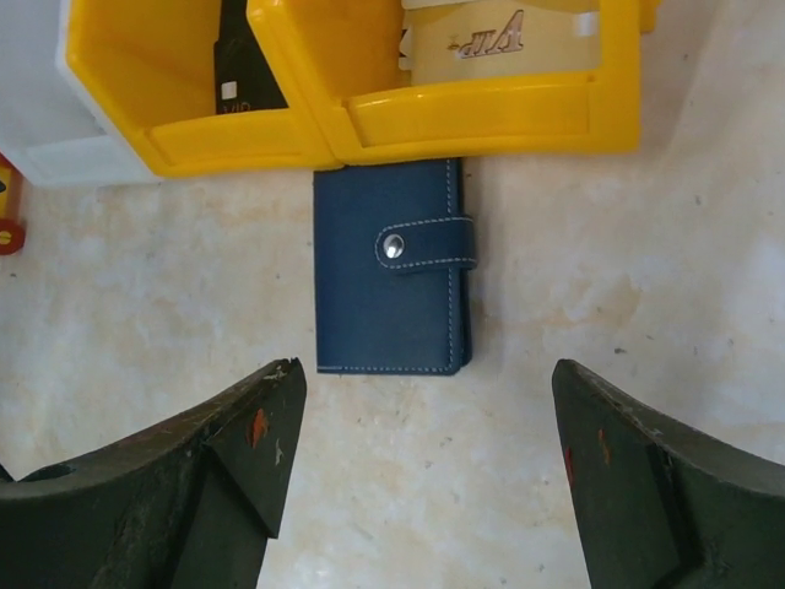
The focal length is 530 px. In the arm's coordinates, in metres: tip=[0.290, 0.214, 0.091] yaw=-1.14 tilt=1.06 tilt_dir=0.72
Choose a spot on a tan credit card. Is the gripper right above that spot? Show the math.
Tan credit card: pixel (482, 37)
Going straight down, the gripper lands at: (512, 369)
Gap right in the image ≈ -0.005 m
Gap up in the image ≈ 0.135 m
Image right, in the arm's axes = (cos(yaw), sin(yaw)) = (cos(-1.14), sin(-1.14)) = (0.418, -0.909)
Image up, in the arm's axes = (-sin(yaw), cos(yaw)) = (0.909, 0.418)
Move = gap right · image right + gap up · image up = -0.005 · (0.418, -0.909) + 0.135 · (0.909, 0.418) = (0.121, 0.061) m
Target = tip + move = (0.290, 0.214) + (0.121, 0.061) = (0.411, 0.275) m
Distance to move = √(0.121² + 0.061²) = 0.136 m
Lined up (within 0.02 m)? 0.136 ≥ 0.02, so no
